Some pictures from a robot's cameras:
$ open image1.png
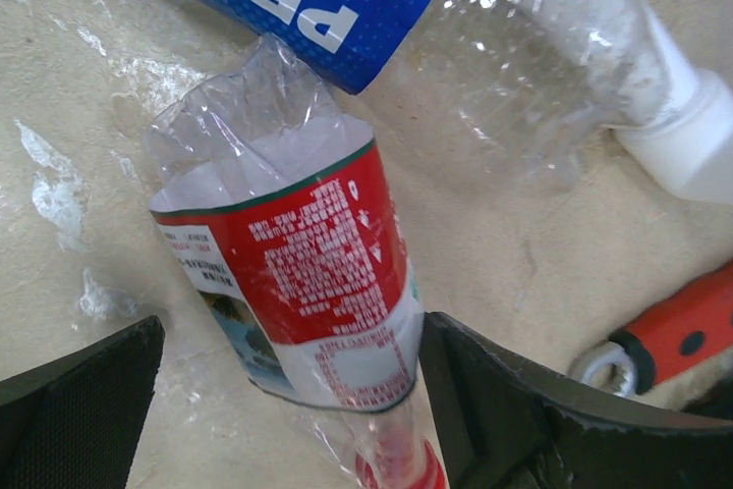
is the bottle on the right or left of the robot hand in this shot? right
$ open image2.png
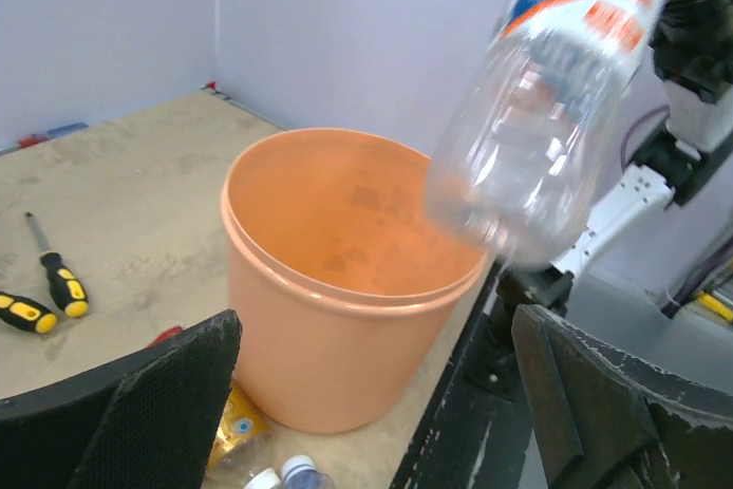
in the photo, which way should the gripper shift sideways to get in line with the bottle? right
